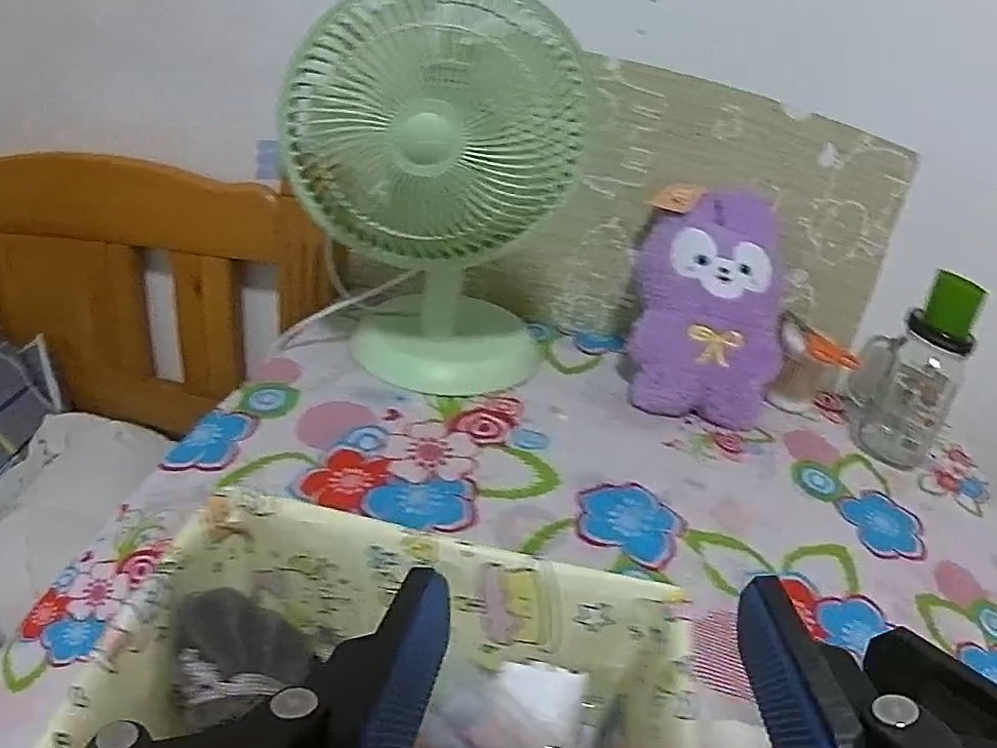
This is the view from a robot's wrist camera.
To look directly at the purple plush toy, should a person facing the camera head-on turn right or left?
left

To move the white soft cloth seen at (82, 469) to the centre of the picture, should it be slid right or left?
right

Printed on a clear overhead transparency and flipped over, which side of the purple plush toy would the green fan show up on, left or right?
right

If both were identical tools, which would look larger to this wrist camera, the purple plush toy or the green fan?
the green fan

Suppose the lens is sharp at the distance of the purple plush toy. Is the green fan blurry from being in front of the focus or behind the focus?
in front of the focus

